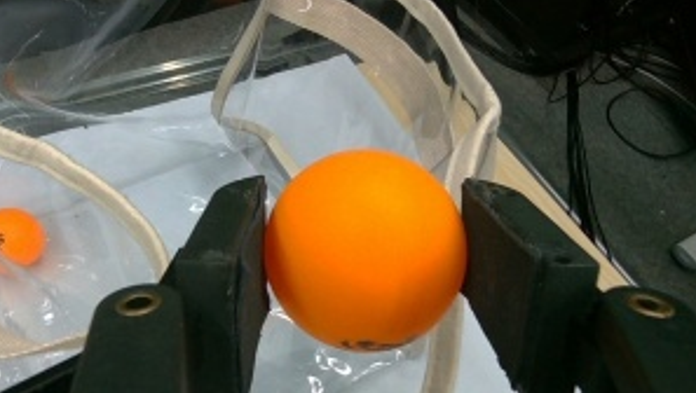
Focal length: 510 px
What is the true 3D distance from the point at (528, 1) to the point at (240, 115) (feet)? Roughly 4.4ft
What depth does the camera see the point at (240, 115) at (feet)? Roughly 1.3ft
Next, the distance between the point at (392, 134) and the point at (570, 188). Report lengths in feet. Roughly 3.4ft
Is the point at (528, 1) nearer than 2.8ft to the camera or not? No
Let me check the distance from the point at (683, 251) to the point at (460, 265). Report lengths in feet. Roughly 4.5ft
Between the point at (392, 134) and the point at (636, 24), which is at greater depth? The point at (636, 24)
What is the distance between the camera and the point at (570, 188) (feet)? Roughly 4.3ft
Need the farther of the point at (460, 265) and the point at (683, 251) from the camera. The point at (683, 251)
